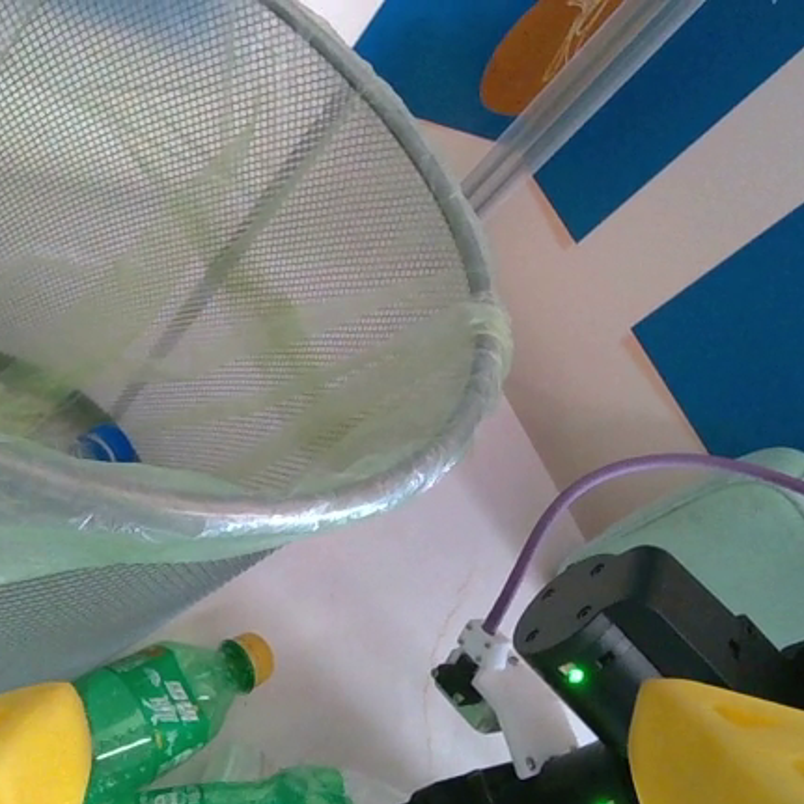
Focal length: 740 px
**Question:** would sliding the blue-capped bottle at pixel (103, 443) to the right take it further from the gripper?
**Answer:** No

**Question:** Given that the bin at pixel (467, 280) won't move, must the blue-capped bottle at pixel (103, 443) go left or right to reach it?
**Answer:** Right

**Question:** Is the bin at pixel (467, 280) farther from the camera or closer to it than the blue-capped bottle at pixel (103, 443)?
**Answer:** Closer

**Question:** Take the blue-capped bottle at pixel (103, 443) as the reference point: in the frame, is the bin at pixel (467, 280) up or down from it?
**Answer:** Up

